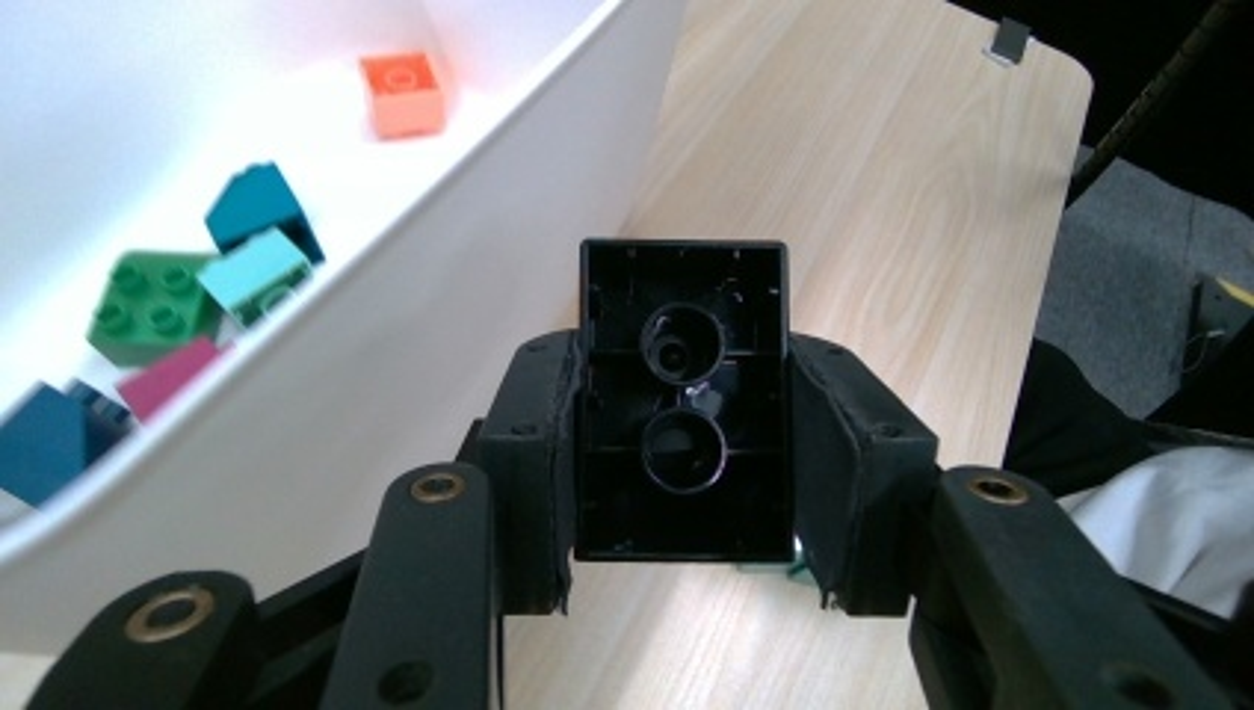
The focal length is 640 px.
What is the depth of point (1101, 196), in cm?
135.2
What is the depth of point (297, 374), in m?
0.10
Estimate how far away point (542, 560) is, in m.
0.07
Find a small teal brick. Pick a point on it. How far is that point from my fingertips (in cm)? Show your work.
Where the fingertips would meet: pixel (681, 397), depth: about 11.4 cm
Small teal brick: pixel (249, 279), depth: about 21.9 cm
Forward = object depth - fingertip depth = 21.9 - 11.4 = 10.5 cm
Right of the fingertips: about -13.9 cm
Down from the fingertips: about -3.3 cm
Distance = sqrt(forward^2 + right^2 + down^2) = sqrt(10.5^2 + (-13.9)^2 + (-3.3)^2) = 17.7 cm
